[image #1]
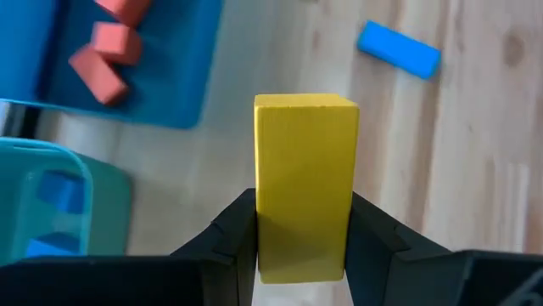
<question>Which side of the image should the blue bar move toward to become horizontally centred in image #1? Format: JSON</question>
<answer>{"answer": "left"}</answer>
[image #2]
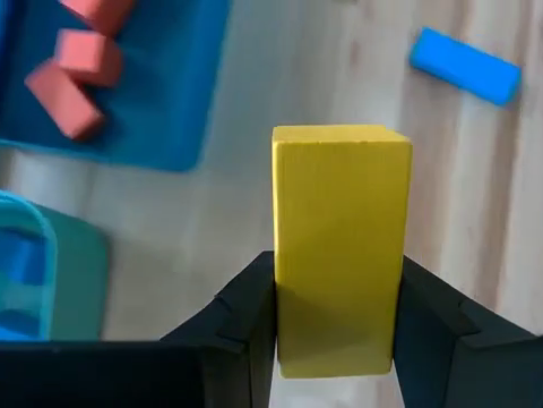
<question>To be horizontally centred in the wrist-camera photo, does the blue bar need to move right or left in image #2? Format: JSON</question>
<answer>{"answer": "left"}</answer>
